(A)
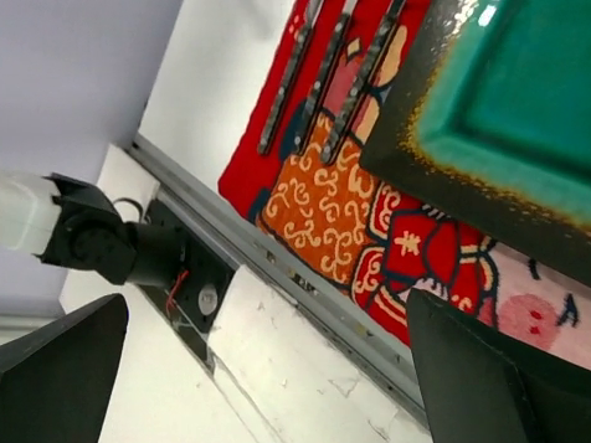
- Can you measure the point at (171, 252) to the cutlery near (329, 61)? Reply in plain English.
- The cutlery near (329, 61) lies at a distance from the point at (171, 252) of about 241mm.
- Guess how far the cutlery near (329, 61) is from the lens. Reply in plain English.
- The cutlery near (329, 61) is at a depth of 386mm.
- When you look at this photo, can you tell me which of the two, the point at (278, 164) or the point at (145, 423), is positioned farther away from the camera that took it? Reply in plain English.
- Between the point at (278, 164) and the point at (145, 423), the one lying at greater depth is the point at (145, 423).
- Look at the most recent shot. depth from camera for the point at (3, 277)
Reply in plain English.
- From where the picture was taken, the point at (3, 277) is about 707mm away.
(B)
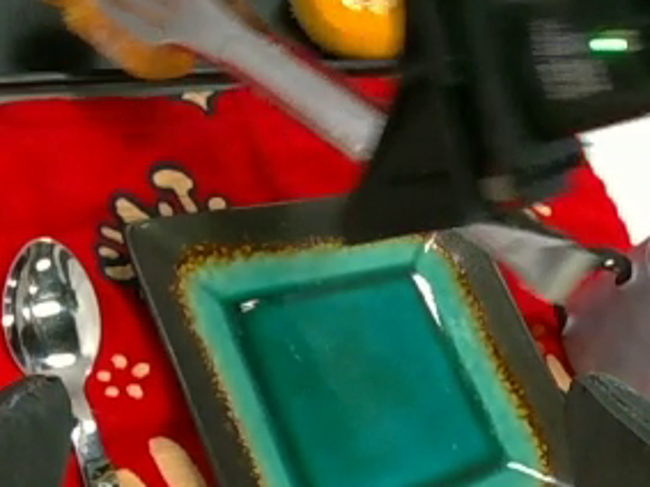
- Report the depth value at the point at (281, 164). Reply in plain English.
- The point at (281, 164) appears at a camera distance of 492mm.
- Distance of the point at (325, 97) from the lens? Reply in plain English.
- Seen from the camera, the point at (325, 97) lies at a depth of 390mm.
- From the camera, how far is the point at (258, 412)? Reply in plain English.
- In camera coordinates, the point at (258, 412) has a depth of 405mm.
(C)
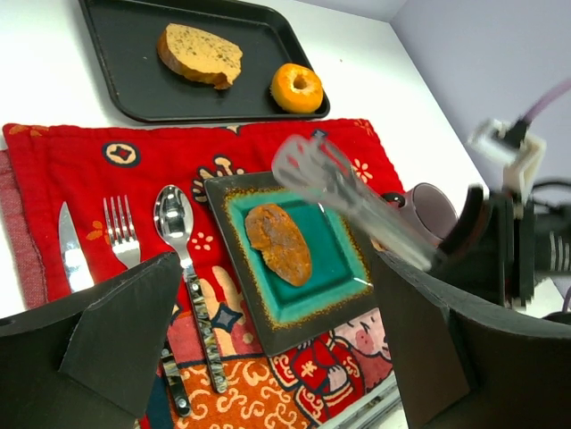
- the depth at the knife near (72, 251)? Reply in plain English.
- The knife near (72, 251) is at a depth of 312mm.
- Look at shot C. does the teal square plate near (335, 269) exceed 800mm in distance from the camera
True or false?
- false
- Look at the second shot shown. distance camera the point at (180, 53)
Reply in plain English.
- The point at (180, 53) is at a depth of 427mm.
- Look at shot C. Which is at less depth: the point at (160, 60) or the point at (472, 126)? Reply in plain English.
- Between the point at (160, 60) and the point at (472, 126), the lens is nearest to the point at (160, 60).
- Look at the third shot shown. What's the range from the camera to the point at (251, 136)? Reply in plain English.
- The point at (251, 136) has a depth from the camera of 473mm.
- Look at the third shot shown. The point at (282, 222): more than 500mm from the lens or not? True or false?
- false
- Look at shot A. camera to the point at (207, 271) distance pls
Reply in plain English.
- Measured from the camera, the point at (207, 271) is 479mm away.
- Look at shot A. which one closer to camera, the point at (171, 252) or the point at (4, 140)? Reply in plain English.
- From the camera's viewpoint, the closer of the point at (171, 252) and the point at (4, 140) is the point at (171, 252).
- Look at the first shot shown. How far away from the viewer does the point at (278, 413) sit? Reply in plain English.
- The point at (278, 413) is at a depth of 377mm.
